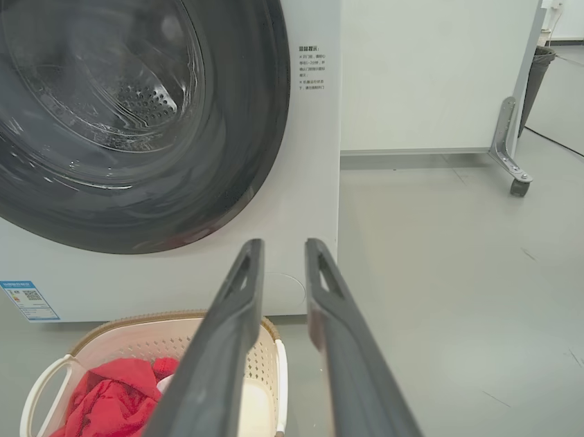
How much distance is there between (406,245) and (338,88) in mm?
511

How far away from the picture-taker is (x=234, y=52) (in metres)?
0.379

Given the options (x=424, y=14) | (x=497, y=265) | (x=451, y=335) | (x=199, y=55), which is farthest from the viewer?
(x=424, y=14)

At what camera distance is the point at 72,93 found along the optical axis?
46.9cm

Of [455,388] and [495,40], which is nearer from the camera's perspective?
[455,388]

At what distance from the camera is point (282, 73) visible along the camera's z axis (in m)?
0.386

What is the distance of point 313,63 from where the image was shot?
1.303 ft

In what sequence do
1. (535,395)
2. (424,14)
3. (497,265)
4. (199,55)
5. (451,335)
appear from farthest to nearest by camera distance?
1. (424,14)
2. (497,265)
3. (451,335)
4. (535,395)
5. (199,55)

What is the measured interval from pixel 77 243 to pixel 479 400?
633 mm

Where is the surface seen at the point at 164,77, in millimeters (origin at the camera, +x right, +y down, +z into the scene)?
(-163, -181, 452)

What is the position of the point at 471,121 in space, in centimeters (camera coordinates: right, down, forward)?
(53.7, -29.2, 103.7)

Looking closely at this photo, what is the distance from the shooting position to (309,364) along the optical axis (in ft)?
1.866

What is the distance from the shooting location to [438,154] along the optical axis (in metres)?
1.107

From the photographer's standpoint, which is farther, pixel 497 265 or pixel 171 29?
pixel 497 265

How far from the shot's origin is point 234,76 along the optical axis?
392 millimetres

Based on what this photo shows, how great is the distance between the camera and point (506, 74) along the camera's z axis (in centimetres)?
96.3

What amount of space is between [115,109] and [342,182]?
766 mm

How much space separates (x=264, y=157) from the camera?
43.2cm

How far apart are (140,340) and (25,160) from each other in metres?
0.299

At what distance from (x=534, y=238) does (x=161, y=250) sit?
0.827 metres

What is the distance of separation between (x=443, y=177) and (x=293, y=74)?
861 mm

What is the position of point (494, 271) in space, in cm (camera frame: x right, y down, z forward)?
(43.3, 11.3, 72.1)

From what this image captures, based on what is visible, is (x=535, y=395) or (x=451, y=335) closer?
(x=535, y=395)
